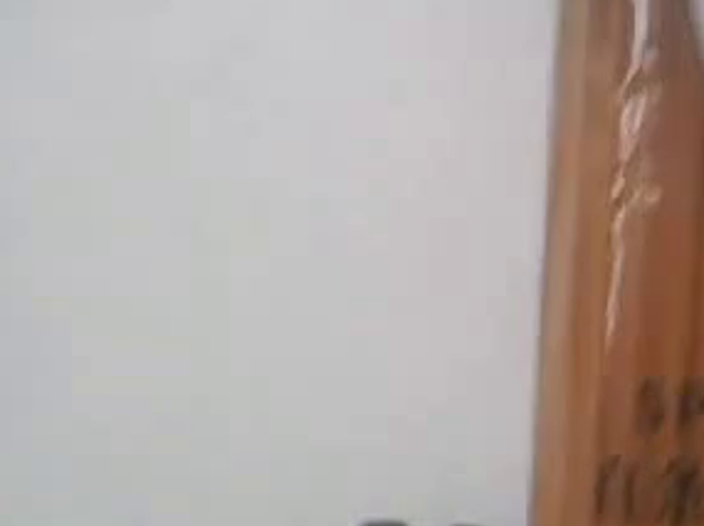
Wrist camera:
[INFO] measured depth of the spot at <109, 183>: 228 mm
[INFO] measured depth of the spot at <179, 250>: 227 mm
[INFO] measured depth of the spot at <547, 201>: 224 mm
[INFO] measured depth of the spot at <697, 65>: 198 mm
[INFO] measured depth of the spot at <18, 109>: 229 mm
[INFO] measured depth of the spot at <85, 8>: 229 mm
